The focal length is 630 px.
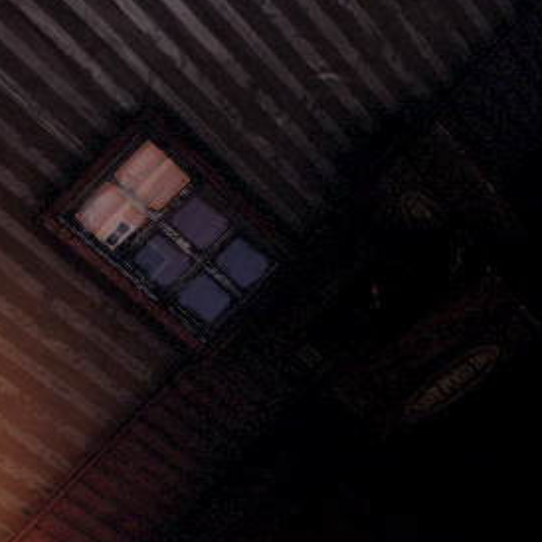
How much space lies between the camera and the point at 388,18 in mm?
4390

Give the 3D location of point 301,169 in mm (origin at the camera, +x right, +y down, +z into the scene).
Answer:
(232, -739, 4537)

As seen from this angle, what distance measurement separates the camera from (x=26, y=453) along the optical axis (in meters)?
4.67

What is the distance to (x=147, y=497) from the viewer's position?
4909 mm

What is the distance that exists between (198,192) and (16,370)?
1133cm

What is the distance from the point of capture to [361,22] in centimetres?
436

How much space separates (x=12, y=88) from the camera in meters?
4.04

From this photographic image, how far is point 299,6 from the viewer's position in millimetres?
4251

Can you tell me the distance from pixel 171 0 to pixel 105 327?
2.24 meters

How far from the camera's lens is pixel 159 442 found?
189 inches

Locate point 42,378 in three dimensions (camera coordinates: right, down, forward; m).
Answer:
(-1.59, 0.75, 4.55)

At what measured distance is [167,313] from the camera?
454cm

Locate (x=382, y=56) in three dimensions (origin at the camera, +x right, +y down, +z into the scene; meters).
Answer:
(0.81, -1.54, 4.45)

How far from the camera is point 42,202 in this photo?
4.25m
